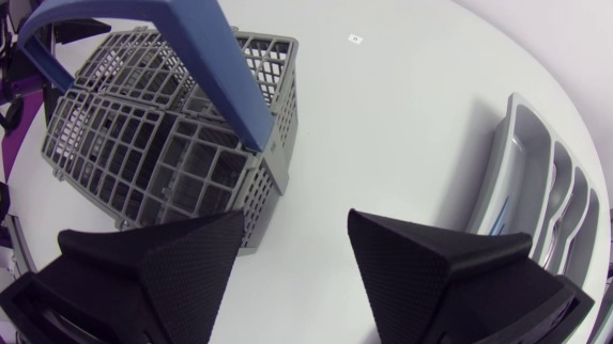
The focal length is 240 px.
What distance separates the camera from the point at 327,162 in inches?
9.61

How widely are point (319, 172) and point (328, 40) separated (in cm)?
18.7

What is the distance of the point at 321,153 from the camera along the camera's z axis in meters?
0.247

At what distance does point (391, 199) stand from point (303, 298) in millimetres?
128

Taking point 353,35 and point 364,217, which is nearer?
point 364,217

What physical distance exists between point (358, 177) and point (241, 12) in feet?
1.033

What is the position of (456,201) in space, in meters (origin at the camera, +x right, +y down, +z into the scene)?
(0.163, 0.035, 0.229)

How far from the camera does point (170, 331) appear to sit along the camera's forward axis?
50 mm

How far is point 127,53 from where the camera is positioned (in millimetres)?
148

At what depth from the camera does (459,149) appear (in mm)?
246

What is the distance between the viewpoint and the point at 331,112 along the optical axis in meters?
0.261

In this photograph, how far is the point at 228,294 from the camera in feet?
0.678

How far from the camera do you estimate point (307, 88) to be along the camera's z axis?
0.271 meters

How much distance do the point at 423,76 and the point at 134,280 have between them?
0.338 metres

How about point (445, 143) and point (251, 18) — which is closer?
point (445, 143)

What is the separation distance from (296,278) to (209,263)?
5.95 inches

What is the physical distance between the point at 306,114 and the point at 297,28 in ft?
0.485

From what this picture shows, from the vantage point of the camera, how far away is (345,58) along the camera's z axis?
28.4 cm

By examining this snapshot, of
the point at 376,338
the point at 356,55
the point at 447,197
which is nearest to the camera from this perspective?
the point at 376,338

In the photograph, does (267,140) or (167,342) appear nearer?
(167,342)

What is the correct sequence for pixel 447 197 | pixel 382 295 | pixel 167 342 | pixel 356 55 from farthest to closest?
1. pixel 356 55
2. pixel 447 197
3. pixel 382 295
4. pixel 167 342

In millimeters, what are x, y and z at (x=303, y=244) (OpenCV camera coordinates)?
(-3, 68, 221)

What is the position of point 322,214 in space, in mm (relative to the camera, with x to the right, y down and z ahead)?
(15, 40, 229)
